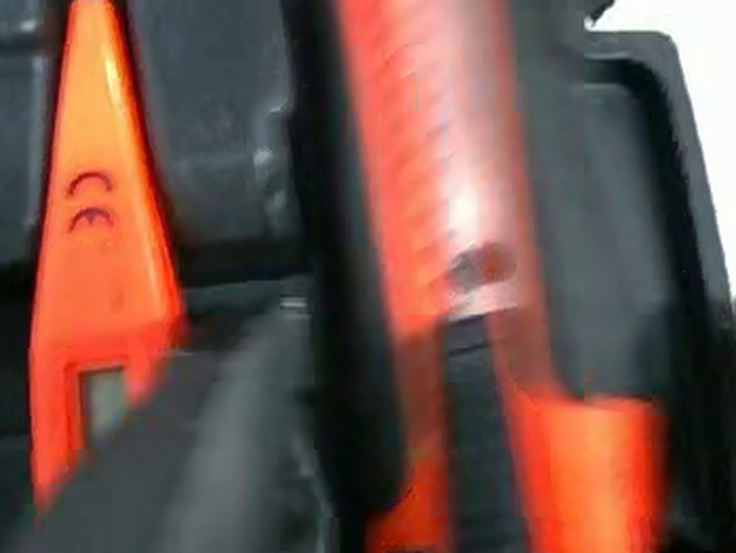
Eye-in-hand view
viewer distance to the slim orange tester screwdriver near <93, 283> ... 97 millimeters
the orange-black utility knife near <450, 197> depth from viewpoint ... 99 millimeters
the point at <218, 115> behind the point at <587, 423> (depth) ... 20 millimeters
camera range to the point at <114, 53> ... 108 millimeters
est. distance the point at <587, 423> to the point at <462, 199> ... 30 millimeters
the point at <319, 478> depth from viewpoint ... 100 millimeters
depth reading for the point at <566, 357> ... 89 millimeters
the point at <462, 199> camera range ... 98 millimeters
